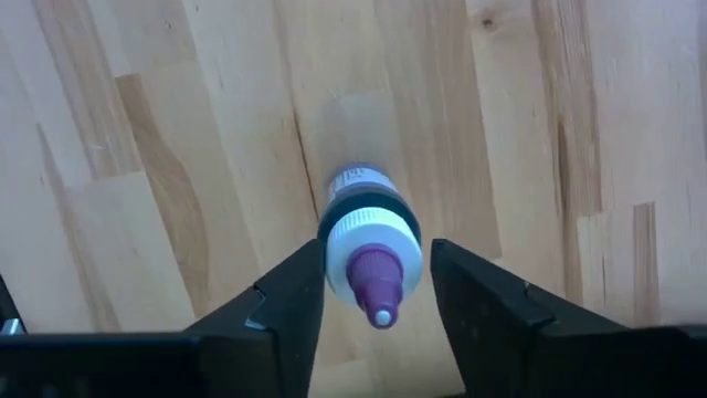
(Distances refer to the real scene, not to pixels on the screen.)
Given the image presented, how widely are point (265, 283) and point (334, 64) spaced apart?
132 millimetres

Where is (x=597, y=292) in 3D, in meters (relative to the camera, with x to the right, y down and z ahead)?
(0.142, 0.054, 0.206)

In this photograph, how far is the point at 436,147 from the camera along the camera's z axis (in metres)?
0.187

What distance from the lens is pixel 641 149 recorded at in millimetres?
191

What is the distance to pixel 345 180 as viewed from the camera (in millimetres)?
162

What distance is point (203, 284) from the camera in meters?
0.197

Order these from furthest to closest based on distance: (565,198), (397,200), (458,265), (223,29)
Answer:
(565,198), (223,29), (397,200), (458,265)

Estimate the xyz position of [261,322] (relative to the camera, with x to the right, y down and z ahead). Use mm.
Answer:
(-15, 21, 60)

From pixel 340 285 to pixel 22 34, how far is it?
19.8cm

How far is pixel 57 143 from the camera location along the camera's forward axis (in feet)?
0.592

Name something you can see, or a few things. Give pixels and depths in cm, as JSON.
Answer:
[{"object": "purple-tipped bottle", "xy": [370, 249], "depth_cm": 9.6}]

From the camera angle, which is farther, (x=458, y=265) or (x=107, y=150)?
(x=107, y=150)

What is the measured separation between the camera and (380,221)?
0.328 ft

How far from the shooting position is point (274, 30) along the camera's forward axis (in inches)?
6.81

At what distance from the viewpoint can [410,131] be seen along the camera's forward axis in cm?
18.4

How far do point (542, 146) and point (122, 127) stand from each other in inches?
8.53

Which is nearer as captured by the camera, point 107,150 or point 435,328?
point 107,150

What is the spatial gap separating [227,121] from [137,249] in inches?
3.37
